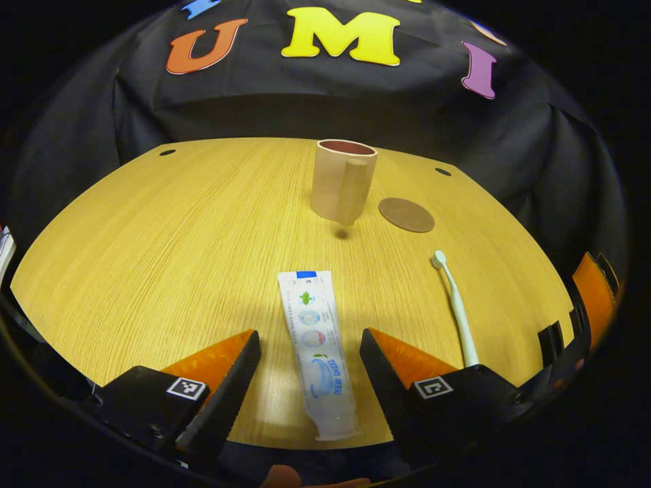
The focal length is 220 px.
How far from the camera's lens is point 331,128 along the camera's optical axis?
61.8 cm

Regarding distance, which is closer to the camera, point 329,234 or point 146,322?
point 146,322

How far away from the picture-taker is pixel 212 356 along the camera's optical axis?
0.09m

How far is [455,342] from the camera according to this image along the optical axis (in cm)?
15.7

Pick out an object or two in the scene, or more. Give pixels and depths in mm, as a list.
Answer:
- desk (153,257): 185 mm

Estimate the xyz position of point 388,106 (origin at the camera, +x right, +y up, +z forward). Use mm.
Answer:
(210, 502, 541)

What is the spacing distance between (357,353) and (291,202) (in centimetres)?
23.1

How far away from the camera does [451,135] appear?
0.58m

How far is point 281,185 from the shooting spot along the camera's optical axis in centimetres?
33.1

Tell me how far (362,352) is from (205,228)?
225 millimetres

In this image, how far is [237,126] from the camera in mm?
581

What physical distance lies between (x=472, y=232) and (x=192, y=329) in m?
0.41

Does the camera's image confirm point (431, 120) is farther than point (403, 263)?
Yes

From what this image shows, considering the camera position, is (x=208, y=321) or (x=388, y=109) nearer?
(x=208, y=321)

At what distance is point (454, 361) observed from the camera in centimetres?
14.2

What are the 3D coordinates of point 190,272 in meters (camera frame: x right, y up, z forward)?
(-0.132, -0.032, 0.181)

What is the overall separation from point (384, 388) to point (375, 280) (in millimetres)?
129

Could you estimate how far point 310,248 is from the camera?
0.23m
